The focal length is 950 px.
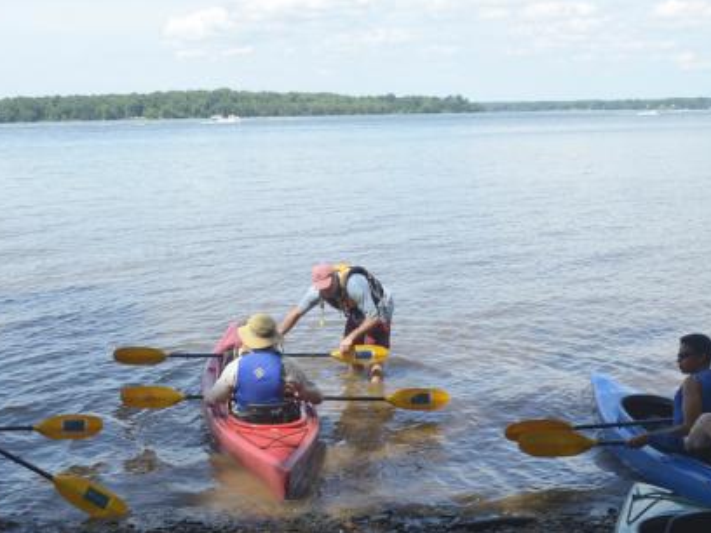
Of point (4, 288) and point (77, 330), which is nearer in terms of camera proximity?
point (77, 330)

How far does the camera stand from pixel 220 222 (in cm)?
2961

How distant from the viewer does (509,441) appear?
10.4m

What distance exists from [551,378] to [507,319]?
11.7 feet

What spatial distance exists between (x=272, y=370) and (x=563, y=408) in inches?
164

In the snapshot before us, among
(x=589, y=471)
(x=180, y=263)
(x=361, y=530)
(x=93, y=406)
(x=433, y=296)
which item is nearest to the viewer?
(x=361, y=530)

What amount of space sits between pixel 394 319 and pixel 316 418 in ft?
23.1

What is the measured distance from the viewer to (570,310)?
1698 cm

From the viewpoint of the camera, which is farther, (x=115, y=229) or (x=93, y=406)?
(x=115, y=229)

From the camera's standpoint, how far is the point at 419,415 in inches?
444

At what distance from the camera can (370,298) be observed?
11981mm

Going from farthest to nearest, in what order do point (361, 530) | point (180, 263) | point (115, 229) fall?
1. point (115, 229)
2. point (180, 263)
3. point (361, 530)

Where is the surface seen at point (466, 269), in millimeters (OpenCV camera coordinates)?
(2425, 58, 21277)

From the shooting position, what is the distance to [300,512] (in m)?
8.41

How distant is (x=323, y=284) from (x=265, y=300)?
21.8 ft

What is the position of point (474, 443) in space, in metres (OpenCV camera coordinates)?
(1.27, 1.90, 10.37)

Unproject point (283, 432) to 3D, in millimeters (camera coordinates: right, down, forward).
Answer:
(-697, 1594, 9098)

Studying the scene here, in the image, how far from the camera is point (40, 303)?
17211 millimetres

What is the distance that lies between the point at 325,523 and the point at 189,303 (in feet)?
32.9

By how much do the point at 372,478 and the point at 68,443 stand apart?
11.2 feet

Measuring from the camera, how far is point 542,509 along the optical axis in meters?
8.61

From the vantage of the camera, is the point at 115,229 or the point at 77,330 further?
the point at 115,229

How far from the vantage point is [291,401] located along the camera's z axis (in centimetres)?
951
